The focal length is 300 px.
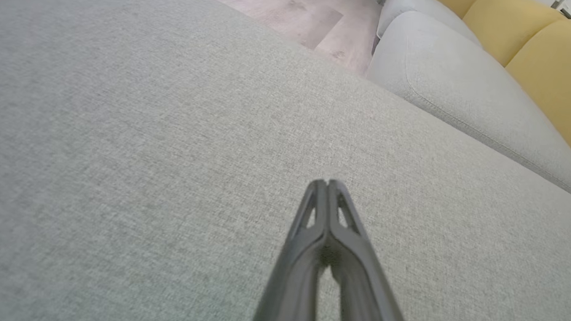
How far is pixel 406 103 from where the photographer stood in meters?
0.381

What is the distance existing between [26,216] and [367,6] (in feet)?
10.108

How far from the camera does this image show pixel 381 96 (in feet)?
1.156

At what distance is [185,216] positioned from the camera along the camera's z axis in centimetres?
14.9

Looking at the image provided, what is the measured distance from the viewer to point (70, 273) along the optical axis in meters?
0.120

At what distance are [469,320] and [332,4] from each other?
2439mm

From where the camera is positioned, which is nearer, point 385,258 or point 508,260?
point 385,258

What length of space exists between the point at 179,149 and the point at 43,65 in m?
0.100

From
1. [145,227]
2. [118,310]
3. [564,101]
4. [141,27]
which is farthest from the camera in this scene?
[564,101]

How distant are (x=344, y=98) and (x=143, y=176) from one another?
200mm

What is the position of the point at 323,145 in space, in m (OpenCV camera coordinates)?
(0.029, -0.011, 0.222)

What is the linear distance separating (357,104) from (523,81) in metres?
1.302

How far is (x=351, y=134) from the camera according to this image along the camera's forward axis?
247 millimetres

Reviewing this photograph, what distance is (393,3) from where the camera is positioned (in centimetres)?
185.4

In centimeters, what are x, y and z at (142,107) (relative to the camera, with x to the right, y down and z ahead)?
(-8.5, -3.2, 19.1)

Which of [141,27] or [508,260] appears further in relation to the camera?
[141,27]

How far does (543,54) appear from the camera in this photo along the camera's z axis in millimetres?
1112

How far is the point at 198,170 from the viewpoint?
170 mm

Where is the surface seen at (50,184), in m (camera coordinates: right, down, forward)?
(-0.102, 0.010, 0.141)

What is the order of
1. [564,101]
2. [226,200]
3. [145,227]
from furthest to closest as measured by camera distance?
[564,101] → [226,200] → [145,227]

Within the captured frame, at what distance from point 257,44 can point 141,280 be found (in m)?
0.261

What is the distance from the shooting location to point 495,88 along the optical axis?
70.6 centimetres

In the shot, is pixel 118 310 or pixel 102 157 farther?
pixel 102 157
